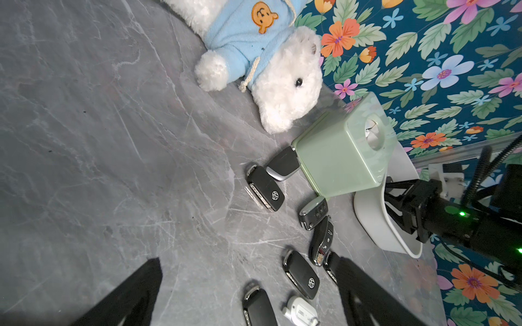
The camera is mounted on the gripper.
Robot, how far forward along the gripper's pointing direction is the black car key at pixel x=301, y=274 from your fingertips? Round it.
Answer:
roughly 10 cm
You're trying to reach the little white fob. Move left or right?
Answer:
right
I'd like to know the vertical offset, gripper frame, from my fingers' line to the little white fob. Round it.
Answer:
down: 18 cm
What's the camera depth reading for the little white fob? Round it.
Answer:
roughly 24 cm
Does reaching the black car key at pixel x=301, y=274 mean moving the hand left or right?
Answer:
right
